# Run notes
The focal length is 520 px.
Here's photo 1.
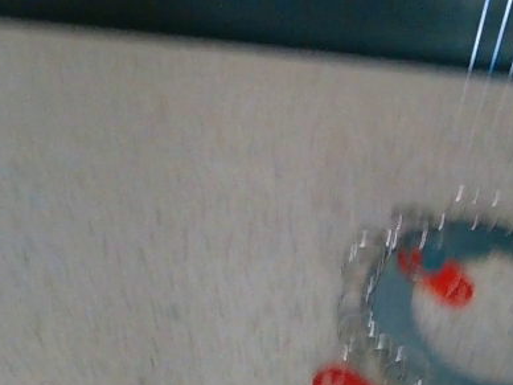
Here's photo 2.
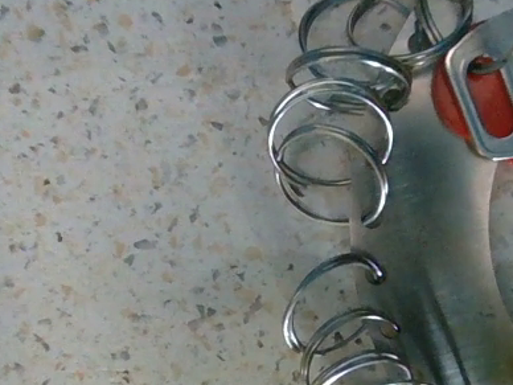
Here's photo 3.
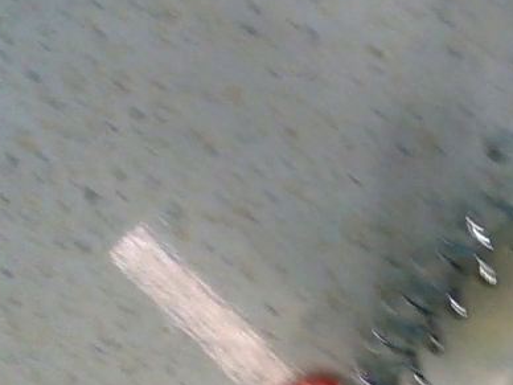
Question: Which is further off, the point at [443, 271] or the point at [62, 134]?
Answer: Looks like the point at [62, 134].

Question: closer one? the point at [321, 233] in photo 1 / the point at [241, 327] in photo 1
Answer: Pretty sure it's the point at [241, 327] in photo 1.

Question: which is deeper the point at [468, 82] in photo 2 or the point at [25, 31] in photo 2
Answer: I'd go with the point at [25, 31] in photo 2.

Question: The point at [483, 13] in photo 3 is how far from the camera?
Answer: Looks like 124 mm.

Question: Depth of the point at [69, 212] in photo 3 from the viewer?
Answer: Approximately 163 mm.

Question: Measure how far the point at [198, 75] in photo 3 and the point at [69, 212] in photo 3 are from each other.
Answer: Somewhere around 58 mm.

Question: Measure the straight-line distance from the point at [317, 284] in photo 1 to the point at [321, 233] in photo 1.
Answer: 40 mm

